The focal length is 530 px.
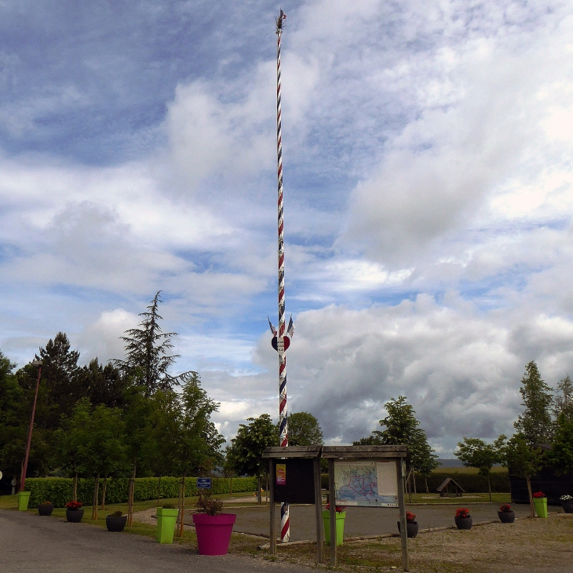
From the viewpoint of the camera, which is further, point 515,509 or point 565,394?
point 565,394

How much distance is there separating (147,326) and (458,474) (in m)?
32.2

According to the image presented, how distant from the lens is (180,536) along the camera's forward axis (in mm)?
16328

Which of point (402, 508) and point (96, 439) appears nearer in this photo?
point (402, 508)

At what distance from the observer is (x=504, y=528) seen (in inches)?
768

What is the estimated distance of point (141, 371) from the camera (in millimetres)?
22219

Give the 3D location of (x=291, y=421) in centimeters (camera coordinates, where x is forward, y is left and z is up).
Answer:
(7850, -75, -1991)

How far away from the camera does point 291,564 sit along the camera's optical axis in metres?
11.5

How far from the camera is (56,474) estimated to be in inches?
2392

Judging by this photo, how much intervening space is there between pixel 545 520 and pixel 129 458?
17761mm

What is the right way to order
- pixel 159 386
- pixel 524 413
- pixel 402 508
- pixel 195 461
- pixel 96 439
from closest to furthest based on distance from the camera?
pixel 402 508 → pixel 195 461 → pixel 96 439 → pixel 159 386 → pixel 524 413

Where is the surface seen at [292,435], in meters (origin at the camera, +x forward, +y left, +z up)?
(74.25, -0.82, -20.69)

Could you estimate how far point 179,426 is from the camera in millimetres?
16844

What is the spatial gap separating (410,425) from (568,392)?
3351 cm

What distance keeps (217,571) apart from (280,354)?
699 centimetres

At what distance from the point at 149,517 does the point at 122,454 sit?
3918 mm

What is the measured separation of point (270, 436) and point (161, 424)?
70.9 feet

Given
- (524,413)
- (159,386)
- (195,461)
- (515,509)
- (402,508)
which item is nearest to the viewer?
(402,508)

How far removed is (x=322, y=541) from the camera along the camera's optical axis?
1302cm

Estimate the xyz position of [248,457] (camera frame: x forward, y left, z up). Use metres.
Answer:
(37.19, 2.65, -11.89)

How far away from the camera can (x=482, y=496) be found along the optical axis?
44250 mm

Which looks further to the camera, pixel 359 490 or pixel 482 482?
pixel 482 482

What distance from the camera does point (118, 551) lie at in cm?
1314
